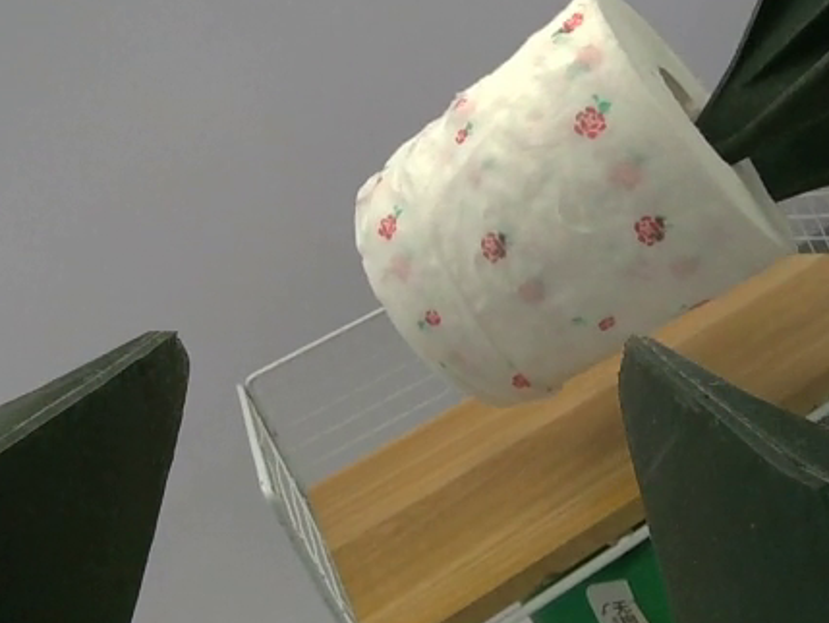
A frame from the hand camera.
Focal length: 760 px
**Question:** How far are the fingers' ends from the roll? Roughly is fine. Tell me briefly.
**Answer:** Distance from the fingertips to the roll: 4 in.

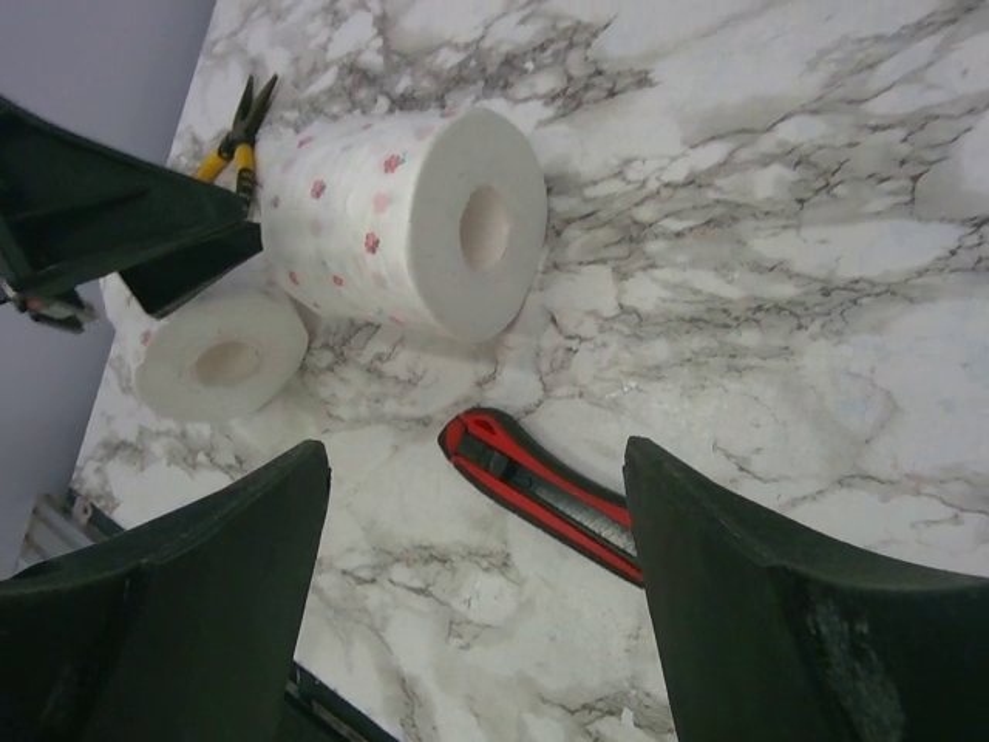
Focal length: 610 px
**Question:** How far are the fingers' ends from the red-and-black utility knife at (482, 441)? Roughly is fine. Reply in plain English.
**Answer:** Distance from the fingertips to the red-and-black utility knife: 7 in.

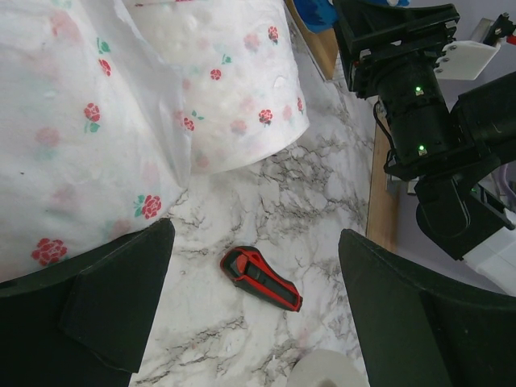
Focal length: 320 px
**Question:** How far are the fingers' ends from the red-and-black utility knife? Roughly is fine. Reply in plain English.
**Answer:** Distance from the fingertips to the red-and-black utility knife: 6 in.

